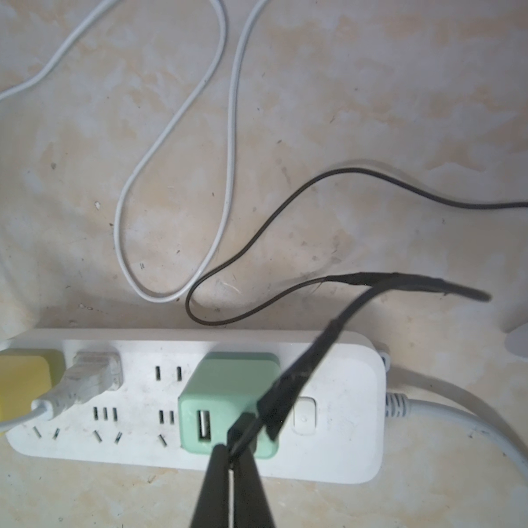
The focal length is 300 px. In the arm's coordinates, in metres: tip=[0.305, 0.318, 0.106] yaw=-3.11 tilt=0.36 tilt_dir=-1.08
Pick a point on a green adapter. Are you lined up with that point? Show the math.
Green adapter: at (233, 378)
Going straight down, the gripper lands at: (244, 401)
Error right in the picture: about -0.007 m
Error up in the picture: about 0.001 m
Picture right, in the arm's axes = (cos(yaw), sin(yaw)) = (cos(-3.11), sin(-3.11)) = (-1.000, -0.032)
Picture up, in the arm's axes = (-sin(yaw), cos(yaw)) = (0.032, -1.000)
Move = error right * picture right + error up * picture up = -0.007 * (-1.000, -0.032) + 0.001 * (0.032, -1.000) = (0.007, -0.001) m
Target = tip + move = (0.305, 0.318) + (0.007, -0.001) = (0.312, 0.317) m
Length of the move = sqrt(0.007^2 + (-0.001)^2) = 0.007 m
Lined up (within 0.02 m)? 0.007 < 0.02, so yes
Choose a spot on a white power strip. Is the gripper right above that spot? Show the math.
White power strip: at (124, 427)
Going straight down, the gripper lands at: (244, 401)
Error right in the picture: about -0.075 m
Error up in the picture: about -0.045 m
Picture right, in the arm's axes = (cos(yaw), sin(yaw)) = (cos(-3.11), sin(-3.11)) = (-1.000, -0.032)
Picture up, in the arm's axes = (-sin(yaw), cos(yaw)) = (0.032, -1.000)
Move = error right * picture right + error up * picture up = -0.075 * (-1.000, -0.032) + (-0.045) * (0.032, -1.000) = (0.074, 0.047) m
Target = tip + move = (0.305, 0.318) + (0.074, 0.047) = (0.379, 0.365) m
Length of the move = sqrt(0.074^2 + 0.047^2) = 0.088 m
Lined up (within 0.02 m)? 0.088 >= 0.02, so no
